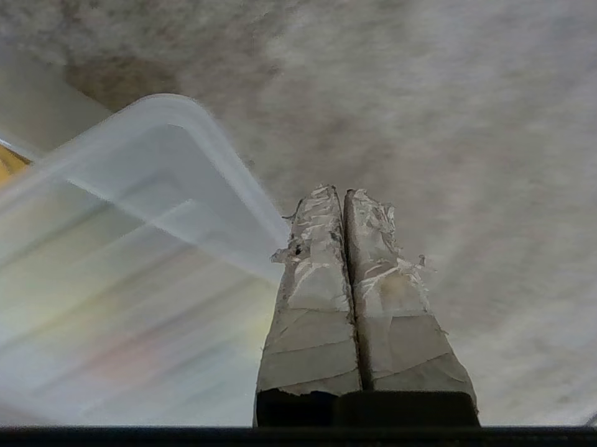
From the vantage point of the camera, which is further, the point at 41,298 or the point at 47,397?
the point at 47,397

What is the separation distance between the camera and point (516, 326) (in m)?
0.48

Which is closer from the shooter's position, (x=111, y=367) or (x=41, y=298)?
(x=41, y=298)

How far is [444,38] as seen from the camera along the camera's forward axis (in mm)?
249

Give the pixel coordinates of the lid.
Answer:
(111, 261)

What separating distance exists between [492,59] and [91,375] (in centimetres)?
38.2

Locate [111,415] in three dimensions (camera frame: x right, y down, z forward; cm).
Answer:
(-17.5, 18.0, 37.3)

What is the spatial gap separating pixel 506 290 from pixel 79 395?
42.9 centimetres

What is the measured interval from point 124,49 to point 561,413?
89.1 cm

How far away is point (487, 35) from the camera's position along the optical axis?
0.25 m

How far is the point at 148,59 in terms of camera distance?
203mm

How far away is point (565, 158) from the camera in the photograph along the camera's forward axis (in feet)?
1.08

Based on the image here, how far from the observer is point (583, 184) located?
1.166 feet

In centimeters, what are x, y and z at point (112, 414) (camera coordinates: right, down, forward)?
(-17.3, 17.9, 37.2)

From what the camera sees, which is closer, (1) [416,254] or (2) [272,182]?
(2) [272,182]

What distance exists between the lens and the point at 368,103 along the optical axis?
26.1 centimetres

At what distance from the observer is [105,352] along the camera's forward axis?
308 millimetres

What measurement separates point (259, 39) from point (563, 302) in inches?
18.36
